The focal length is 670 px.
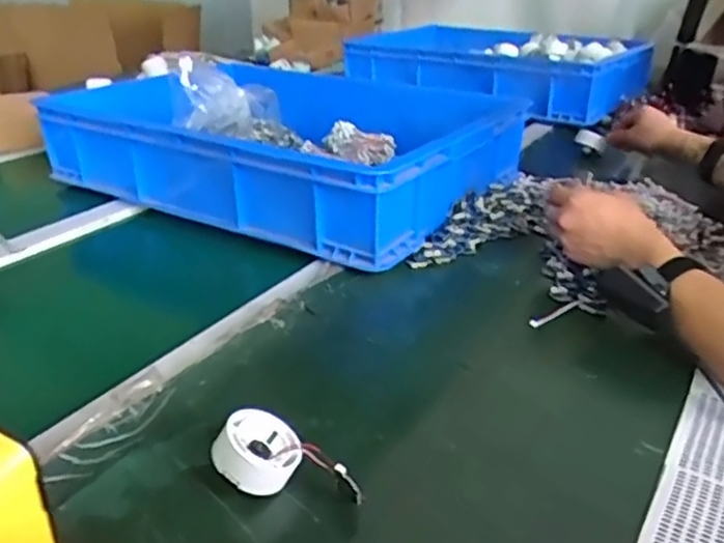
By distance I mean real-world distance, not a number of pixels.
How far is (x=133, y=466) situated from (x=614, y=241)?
1.576ft

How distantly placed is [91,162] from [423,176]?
47.6 centimetres

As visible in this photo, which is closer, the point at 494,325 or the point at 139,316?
the point at 494,325

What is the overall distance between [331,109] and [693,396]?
30.29 inches

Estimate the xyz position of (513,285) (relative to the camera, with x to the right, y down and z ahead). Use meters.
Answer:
(0.163, 0.015, 0.721)

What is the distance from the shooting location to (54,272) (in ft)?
3.308

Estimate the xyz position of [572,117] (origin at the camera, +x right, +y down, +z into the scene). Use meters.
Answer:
(0.392, -0.287, 1.252)

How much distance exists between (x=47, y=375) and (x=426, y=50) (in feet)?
3.121

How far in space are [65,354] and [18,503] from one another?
0.840 metres

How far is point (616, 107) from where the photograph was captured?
124.4 centimetres

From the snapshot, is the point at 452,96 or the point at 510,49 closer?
the point at 452,96

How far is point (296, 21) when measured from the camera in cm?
191.4

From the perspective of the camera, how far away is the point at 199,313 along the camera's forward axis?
90.9 centimetres

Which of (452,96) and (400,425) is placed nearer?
(400,425)

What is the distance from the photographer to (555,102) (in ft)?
4.150

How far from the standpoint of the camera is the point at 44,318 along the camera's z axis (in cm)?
104.9

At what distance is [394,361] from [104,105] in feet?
1.958

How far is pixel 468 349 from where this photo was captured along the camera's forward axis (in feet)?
1.974

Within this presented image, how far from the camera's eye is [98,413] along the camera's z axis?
0.489 m

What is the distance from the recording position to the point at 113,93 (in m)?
0.948

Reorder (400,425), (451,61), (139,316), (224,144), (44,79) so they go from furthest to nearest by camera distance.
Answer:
(44,79), (451,61), (139,316), (224,144), (400,425)

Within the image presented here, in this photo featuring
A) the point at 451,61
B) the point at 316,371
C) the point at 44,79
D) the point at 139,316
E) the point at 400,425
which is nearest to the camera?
the point at 400,425

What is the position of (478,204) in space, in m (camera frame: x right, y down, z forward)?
(0.147, -0.084, 0.848)
